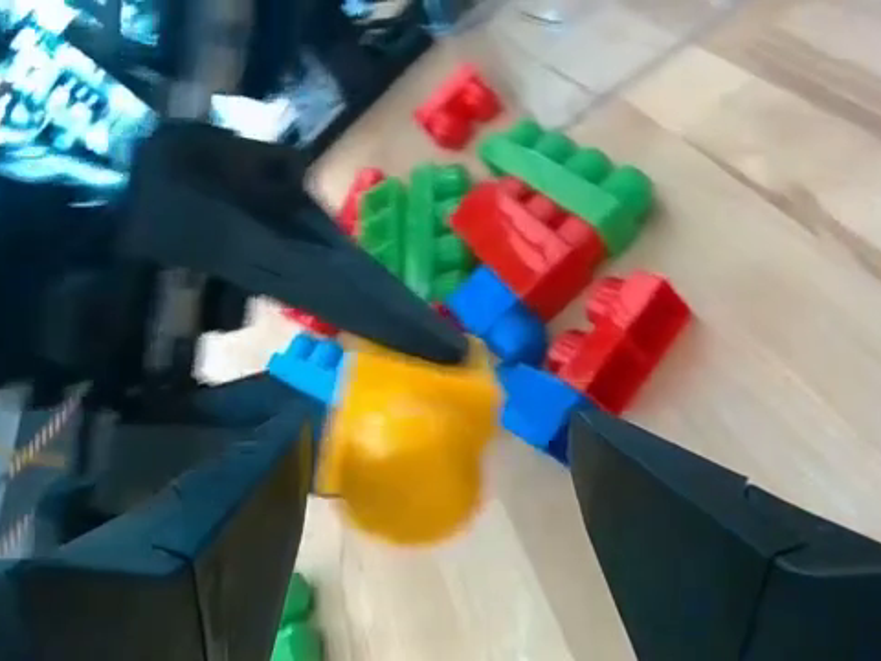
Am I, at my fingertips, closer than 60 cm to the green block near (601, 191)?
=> Yep
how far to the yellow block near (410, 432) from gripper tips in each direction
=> 0.7 cm left, 0.4 cm up, 0.3 cm back
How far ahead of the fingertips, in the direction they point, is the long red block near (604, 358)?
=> 15.3 cm
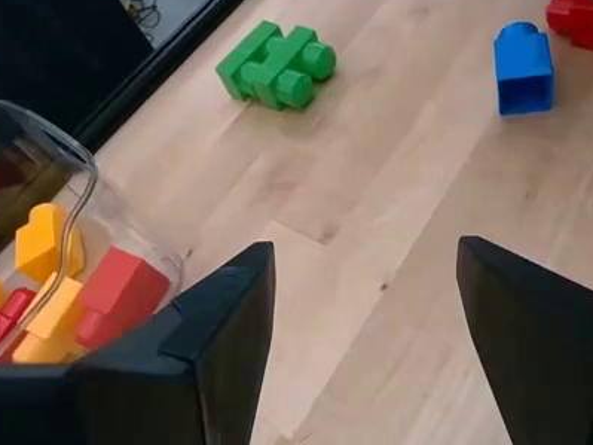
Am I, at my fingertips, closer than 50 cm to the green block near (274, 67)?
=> Yep
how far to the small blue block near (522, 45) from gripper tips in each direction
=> 11.8 cm right, 3.3 cm up, 21.5 cm forward
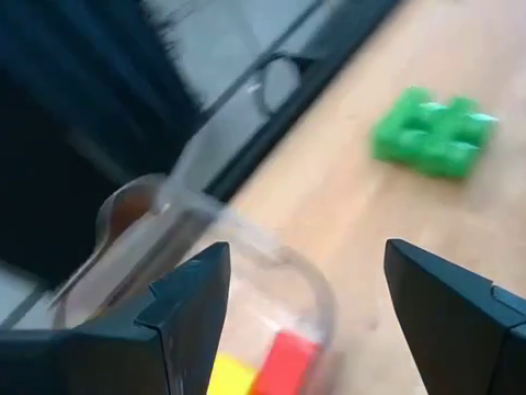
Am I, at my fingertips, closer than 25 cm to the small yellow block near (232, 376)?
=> Yep
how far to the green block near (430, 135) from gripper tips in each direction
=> 11.3 cm right, 0.9 cm up, 18.6 cm forward
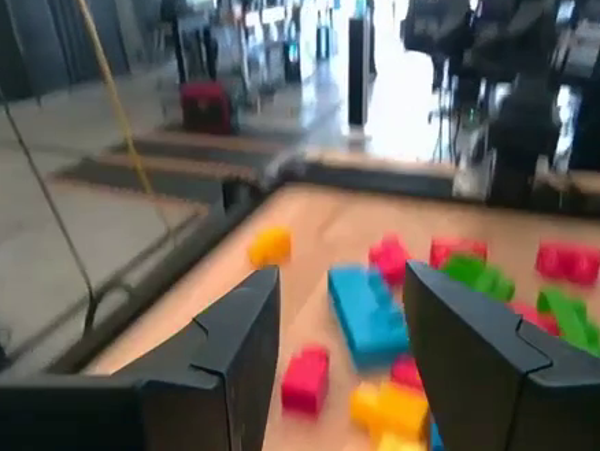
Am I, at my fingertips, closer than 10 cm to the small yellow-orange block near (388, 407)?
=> Nope
